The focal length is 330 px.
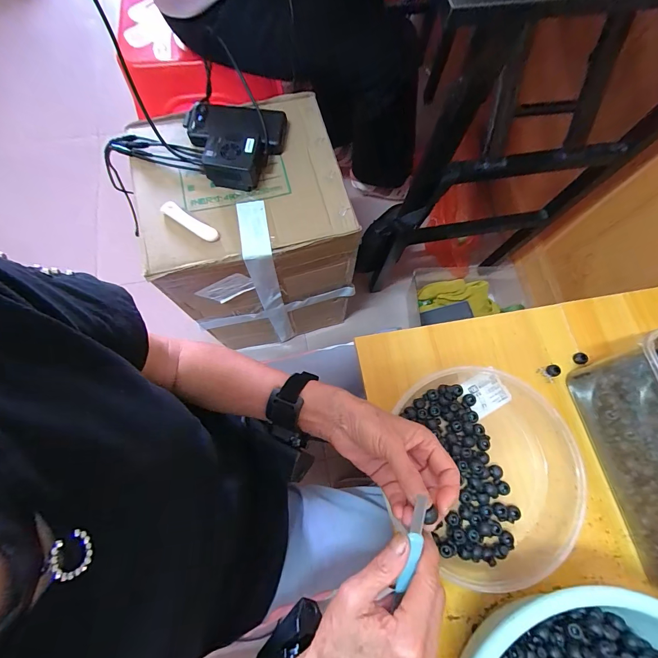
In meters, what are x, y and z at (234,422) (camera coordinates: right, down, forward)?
(-0.114, 0.113, 0.400)

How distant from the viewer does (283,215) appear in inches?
20.86

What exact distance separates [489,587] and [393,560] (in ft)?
0.588

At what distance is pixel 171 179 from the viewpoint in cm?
51.6

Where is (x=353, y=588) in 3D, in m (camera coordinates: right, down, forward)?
(0.018, 0.187, 0.238)

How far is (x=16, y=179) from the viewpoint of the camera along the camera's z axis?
1151mm

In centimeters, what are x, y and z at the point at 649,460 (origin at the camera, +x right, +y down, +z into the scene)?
(36.5, 15.0, 37.6)

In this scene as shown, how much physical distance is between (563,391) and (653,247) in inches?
18.07

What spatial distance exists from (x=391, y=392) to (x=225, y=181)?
15.75 inches

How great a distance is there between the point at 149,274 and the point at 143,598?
1.265ft

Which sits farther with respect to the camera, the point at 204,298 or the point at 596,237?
the point at 596,237

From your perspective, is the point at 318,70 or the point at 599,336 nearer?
the point at 599,336

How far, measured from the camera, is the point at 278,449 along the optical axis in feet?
1.108

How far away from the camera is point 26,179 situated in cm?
115.3

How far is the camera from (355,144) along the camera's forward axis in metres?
1.084

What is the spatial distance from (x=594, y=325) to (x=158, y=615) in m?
0.586

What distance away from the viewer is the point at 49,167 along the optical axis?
113.6 cm

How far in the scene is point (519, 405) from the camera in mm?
428

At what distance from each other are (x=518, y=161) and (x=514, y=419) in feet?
1.334

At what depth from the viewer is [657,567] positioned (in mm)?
360

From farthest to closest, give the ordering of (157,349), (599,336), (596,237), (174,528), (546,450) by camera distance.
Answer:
(596,237), (599,336), (546,450), (157,349), (174,528)

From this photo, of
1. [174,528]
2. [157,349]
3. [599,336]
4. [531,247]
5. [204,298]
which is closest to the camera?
[174,528]
